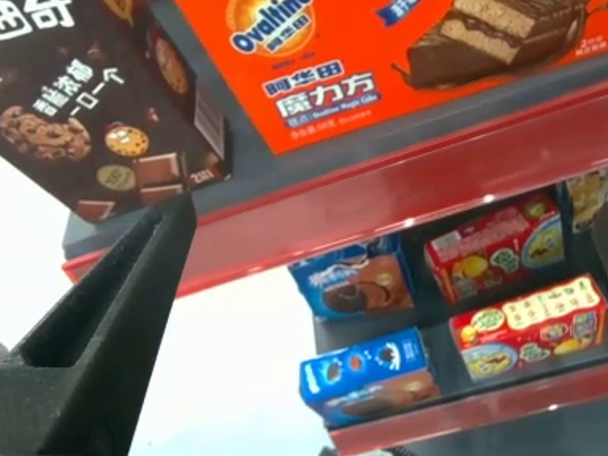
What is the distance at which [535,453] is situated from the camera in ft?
2.283

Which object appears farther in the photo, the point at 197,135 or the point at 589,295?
the point at 589,295

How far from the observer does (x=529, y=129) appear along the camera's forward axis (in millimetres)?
214

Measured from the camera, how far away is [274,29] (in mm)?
199

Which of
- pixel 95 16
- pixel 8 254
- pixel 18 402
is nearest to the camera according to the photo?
pixel 18 402

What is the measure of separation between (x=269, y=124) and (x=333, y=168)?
1.33 inches

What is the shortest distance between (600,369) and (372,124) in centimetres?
39.3

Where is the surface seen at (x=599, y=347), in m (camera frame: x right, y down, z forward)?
(0.289, 0.117, 0.480)

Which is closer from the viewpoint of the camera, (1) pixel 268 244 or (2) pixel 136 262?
(2) pixel 136 262

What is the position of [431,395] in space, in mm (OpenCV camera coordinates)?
(127, 166, 501)

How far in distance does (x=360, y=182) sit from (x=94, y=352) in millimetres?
158

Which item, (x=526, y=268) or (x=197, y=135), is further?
(x=526, y=268)

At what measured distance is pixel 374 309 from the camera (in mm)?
563

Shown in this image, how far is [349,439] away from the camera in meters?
0.533

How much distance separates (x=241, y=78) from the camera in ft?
0.707

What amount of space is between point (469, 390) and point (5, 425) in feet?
1.621

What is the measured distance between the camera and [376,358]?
0.483 m

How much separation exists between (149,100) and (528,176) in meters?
0.160

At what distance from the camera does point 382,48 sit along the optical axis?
207 mm

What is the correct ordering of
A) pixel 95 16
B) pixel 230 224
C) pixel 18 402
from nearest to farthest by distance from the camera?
pixel 18 402 < pixel 95 16 < pixel 230 224

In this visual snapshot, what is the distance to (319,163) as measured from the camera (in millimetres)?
237

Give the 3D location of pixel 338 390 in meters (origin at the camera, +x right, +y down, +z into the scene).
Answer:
(0.033, 0.151, 0.480)

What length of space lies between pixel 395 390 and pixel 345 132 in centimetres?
32.3
